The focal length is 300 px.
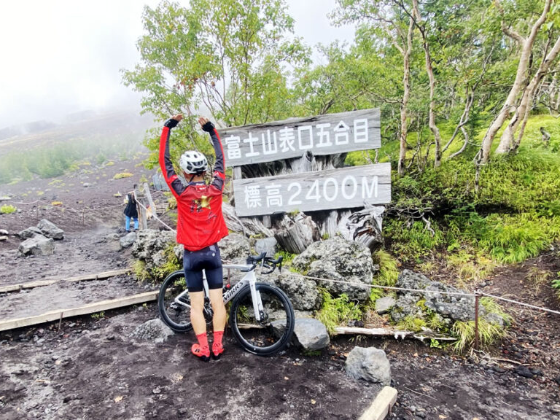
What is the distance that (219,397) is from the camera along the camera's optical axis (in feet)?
9.82

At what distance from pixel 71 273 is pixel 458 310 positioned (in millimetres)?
8383

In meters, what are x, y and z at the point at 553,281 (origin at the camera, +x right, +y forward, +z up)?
(4.24, 4.83, -1.12)

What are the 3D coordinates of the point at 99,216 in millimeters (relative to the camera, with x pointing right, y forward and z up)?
(-11046, 17972, -378)

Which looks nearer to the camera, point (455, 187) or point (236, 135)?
point (236, 135)

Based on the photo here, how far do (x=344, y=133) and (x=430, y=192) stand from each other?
2854 mm

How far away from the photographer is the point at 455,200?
7.13 meters

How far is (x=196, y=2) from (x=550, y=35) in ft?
30.8

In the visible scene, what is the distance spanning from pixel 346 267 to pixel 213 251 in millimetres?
2420

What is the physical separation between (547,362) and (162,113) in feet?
34.5

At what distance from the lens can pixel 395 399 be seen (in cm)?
297

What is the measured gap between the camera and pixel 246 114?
9.70m

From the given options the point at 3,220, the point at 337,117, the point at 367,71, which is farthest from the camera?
the point at 3,220

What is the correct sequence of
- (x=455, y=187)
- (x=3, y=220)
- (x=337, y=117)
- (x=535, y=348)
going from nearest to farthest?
(x=535, y=348)
(x=337, y=117)
(x=455, y=187)
(x=3, y=220)

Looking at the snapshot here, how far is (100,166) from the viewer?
46.5 m

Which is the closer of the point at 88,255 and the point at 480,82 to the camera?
the point at 480,82

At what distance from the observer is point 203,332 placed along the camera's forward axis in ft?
11.7

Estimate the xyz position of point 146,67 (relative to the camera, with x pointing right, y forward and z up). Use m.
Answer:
(-4.42, 9.80, 4.72)

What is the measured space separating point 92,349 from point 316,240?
4.04m

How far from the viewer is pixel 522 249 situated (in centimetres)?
578

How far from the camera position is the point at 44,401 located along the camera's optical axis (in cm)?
286

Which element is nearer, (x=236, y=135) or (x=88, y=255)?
(x=236, y=135)

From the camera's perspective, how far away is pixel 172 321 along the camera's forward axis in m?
4.27
